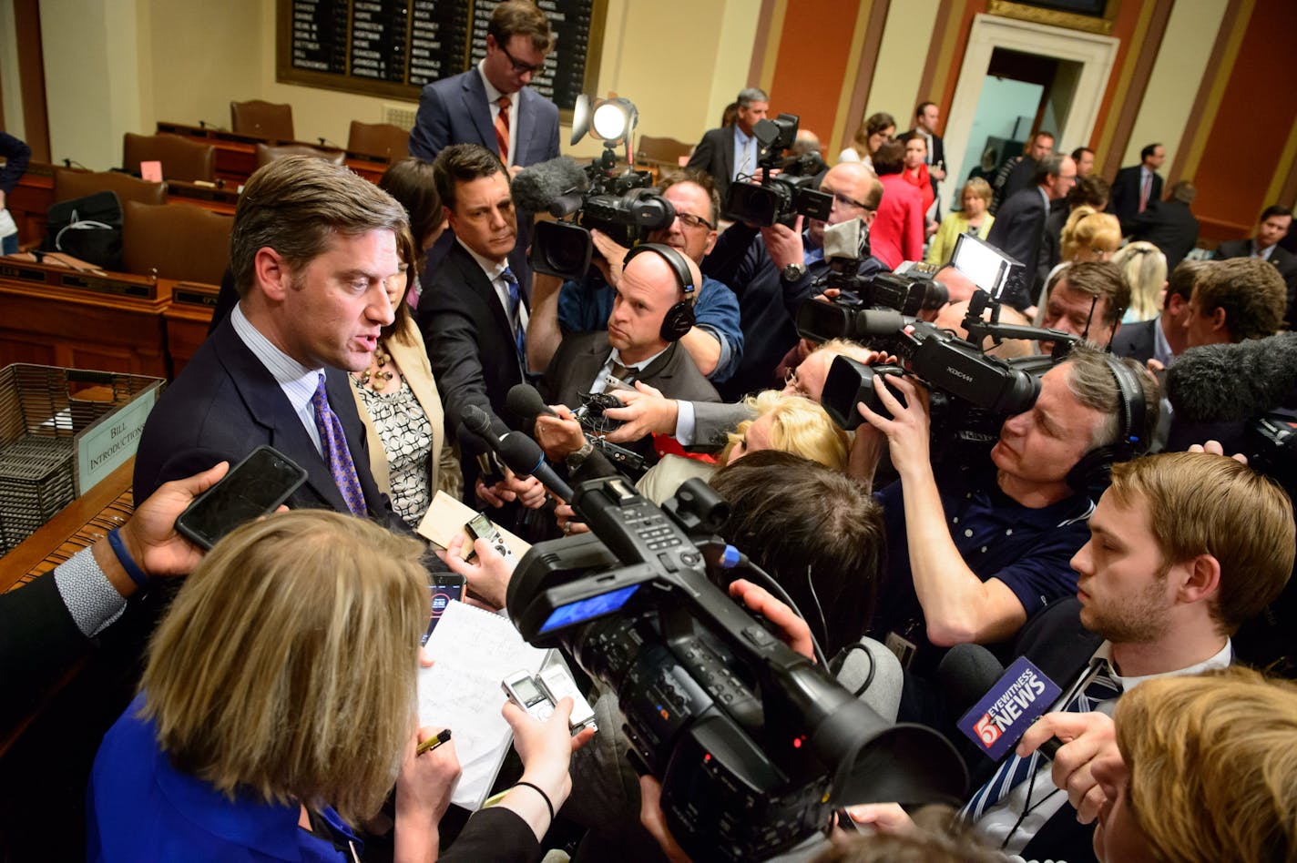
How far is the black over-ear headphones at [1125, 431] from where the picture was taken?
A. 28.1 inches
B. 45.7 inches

B. 45.7 inches

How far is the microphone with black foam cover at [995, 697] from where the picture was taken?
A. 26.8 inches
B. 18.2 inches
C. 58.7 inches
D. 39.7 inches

D. 39.7 inches

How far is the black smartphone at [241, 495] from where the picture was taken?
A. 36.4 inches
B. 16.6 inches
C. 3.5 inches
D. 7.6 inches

A. 36.4 inches

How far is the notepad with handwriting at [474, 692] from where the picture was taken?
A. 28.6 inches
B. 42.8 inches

B. 42.8 inches

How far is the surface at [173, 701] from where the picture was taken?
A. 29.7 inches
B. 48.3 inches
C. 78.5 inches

A. 29.7 inches

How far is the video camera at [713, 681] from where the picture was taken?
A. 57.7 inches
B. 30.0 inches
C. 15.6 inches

B. 30.0 inches

